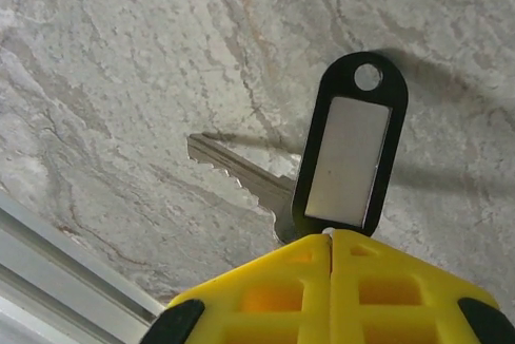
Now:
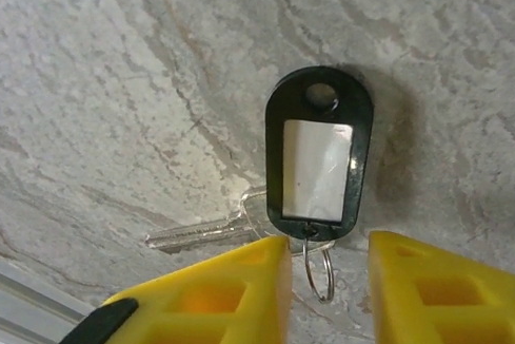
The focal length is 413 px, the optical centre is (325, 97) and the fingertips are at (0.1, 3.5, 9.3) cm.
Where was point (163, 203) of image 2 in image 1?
[217, 182]
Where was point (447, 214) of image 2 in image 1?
[458, 198]
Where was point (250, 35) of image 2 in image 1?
[307, 38]
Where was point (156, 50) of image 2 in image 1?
[232, 48]
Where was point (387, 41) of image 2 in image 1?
[413, 45]
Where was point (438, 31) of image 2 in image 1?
[453, 38]
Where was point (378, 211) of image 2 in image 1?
[399, 194]
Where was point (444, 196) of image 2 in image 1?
[456, 181]
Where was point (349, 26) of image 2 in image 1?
[385, 33]
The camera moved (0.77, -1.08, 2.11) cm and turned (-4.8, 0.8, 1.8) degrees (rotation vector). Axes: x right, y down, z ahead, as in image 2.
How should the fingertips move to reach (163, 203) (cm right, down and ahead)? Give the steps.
Match in image 1: (217, 182)
Lens distortion: small
With the camera's turn undone = (217, 182) rotated by (4.8, -0.8, -1.8) degrees = (215, 150)
Disparity in y = 150 − 203 = -53 px
Pixels from centre = 150 − 97 = 53 px
Depth = (focal length × move down − pixels from centre × move ahead) / disparity = (413 × (-1.08) − 53 × 2.11) / (-53) = (-446.04 − 111.83) / (-53) = -557.87 / (-53) = 10.5 cm
Right of the camera = (x − centre x) × depth / focal length = (163 − 325) × 10.5 / 413 = -4.1 cm
Down from the camera = (y − centre y) × depth / focal length = (203 − 97) × 10.5 / 413 = 2.7 cm
Offset = (right, down, depth) − fingertips = (-4.1, 2.7, 10.5) − (0.1, 3.5, 9.3) = (-4.2, -0.8, 1.2) cm
Between the fingers? maybe
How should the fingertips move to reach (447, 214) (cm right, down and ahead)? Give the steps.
Match in image 1: (458, 198)
Lens distortion: small
With the camera's turn undone = (458, 198) rotated by (4.8, -0.8, -1.8) degrees = (452, 158)
Disparity in y = 158 − 214 = -56 px
Pixels from centre = 158 − 97 = 61 px
Depth = (focal length × move down − pixels from centre × move ahead) / disparity = (413 × (-1.08) − 61 × 2.11) / (-56) = (-446.04 − 128.71) / (-56) = -574.75 / (-56) = 10.3 cm
Right of the camera = (x − centre x) × depth / focal length = (447 − 325) × 10.3 / 413 = 3.0 cm
Down from the camera = (y − centre y) × depth / focal length = (214 − 97) × 10.3 / 413 = 2.9 cm
Offset = (right, down, depth) − fingertips = (3.0, 2.9, 10.3) − (0.1, 3.5, 9.3) = (2.9, -0.6, 1.0) cm
Between the fingers? maybe
